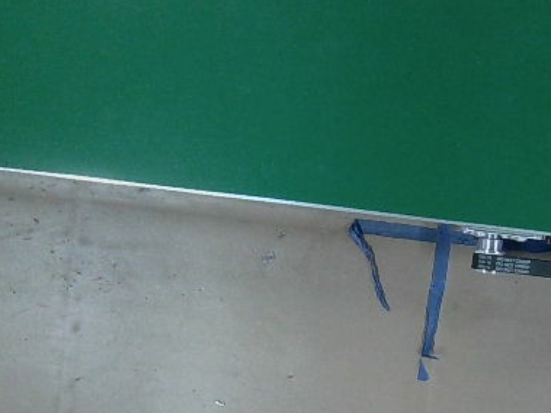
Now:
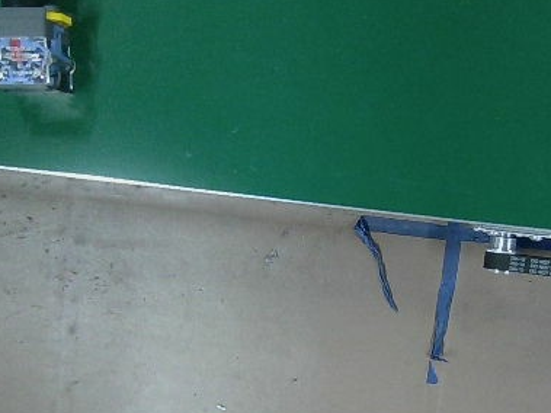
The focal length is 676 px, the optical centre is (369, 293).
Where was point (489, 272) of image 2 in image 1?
[476, 273]
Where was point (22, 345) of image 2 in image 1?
[27, 342]
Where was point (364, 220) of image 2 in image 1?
[357, 223]
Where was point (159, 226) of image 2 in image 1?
[160, 228]
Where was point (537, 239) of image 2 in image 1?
[522, 240]
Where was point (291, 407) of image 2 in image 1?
[287, 403]
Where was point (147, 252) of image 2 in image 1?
[149, 253]
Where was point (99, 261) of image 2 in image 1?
[102, 261]
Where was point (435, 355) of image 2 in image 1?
[426, 353]
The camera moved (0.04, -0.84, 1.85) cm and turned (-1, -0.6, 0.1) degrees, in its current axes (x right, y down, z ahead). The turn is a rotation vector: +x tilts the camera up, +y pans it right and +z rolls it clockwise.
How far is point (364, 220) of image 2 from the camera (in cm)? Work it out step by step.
Match in image 1: (357, 223)
Lens distortion: small
Corrected for the turn = (357, 223) rotated by (1, 0.6, -0.1) degrees = (364, 211)
Disparity in y = 211 − 220 = -9 px, too small to triangulate
Estimated depth ≈ 43.7 cm
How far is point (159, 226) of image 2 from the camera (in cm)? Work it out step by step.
Match in image 1: (160, 228)
Lens distortion: small
Corrected for the turn = (160, 228) rotated by (1, 0.6, -0.1) degrees = (167, 217)
Disparity in y = 217 − 226 = -9 px, too small to triangulate
Estimated depth ≈ 43.8 cm
